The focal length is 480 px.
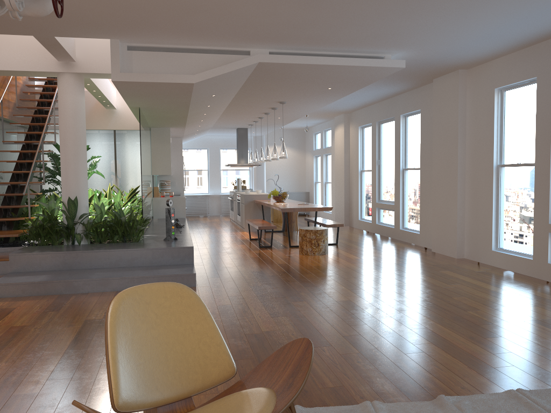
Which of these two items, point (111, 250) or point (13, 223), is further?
point (13, 223)

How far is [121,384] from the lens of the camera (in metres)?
1.85

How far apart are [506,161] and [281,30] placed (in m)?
3.46

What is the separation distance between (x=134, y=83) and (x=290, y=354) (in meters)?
4.16

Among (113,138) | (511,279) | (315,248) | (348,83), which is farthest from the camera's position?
(113,138)

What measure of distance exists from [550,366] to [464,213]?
4.13 metres

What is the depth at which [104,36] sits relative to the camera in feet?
16.4

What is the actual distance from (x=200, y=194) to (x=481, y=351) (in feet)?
40.7

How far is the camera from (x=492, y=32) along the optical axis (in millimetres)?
5016

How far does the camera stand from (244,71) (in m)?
5.73

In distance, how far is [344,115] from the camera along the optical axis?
11.4 meters

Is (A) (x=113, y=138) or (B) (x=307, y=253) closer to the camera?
(B) (x=307, y=253)

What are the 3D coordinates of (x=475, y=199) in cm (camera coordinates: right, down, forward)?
(280, -9, 666)

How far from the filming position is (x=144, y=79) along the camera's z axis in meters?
5.19

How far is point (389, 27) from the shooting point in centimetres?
481

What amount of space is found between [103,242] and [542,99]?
572cm

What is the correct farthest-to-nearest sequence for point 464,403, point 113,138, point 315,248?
point 113,138 > point 315,248 > point 464,403

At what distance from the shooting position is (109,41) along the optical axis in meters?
6.14

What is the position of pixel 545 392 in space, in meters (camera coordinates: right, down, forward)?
(1.50, 1.03, 2.65)

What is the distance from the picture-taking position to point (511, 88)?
6.05 metres

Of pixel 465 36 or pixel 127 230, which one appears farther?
pixel 127 230

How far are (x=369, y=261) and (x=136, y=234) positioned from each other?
3.23m

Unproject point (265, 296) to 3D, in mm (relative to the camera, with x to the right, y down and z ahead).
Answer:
(-102, 917, 4887)
